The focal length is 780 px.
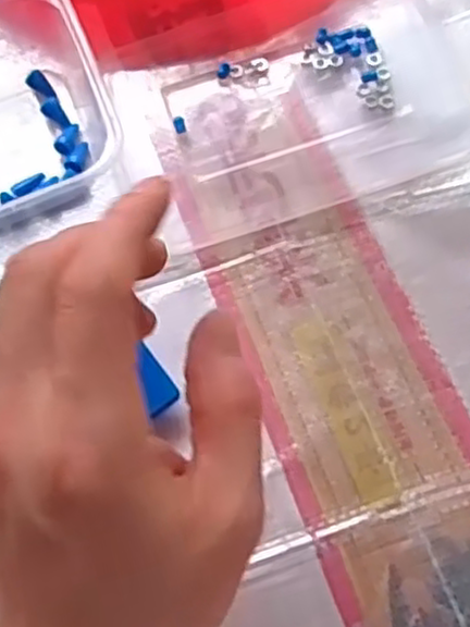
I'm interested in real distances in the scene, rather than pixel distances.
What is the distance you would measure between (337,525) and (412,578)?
0.100 ft

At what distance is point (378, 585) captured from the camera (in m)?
0.29

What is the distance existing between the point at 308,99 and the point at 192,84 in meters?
0.06

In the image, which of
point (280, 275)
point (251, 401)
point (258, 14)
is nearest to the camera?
point (251, 401)

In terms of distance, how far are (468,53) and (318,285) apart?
0.14 m

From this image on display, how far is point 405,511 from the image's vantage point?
29.7 cm

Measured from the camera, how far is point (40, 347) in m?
0.21

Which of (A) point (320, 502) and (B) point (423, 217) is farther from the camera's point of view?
(B) point (423, 217)

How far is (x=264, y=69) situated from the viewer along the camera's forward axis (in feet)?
1.19

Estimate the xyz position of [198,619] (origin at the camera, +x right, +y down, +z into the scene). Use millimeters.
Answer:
(-10, 80, 222)

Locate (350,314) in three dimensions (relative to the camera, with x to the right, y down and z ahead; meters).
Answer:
(0.048, -0.001, 0.325)

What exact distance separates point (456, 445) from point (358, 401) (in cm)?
3.9

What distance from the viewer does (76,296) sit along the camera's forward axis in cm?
20.3

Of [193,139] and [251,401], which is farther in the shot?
[193,139]

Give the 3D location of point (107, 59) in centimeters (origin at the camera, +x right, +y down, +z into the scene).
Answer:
(-6.4, -12.7, 37.7)

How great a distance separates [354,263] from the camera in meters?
0.33

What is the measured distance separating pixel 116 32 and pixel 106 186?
90 millimetres

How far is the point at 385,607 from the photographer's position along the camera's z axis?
289mm

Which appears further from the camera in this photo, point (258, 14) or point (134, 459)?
point (258, 14)

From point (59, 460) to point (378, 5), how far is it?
0.27m

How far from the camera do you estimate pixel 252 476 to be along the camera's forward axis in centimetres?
23.0

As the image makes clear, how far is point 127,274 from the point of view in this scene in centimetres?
20.9

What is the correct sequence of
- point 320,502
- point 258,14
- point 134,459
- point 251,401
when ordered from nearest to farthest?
1. point 134,459
2. point 251,401
3. point 320,502
4. point 258,14
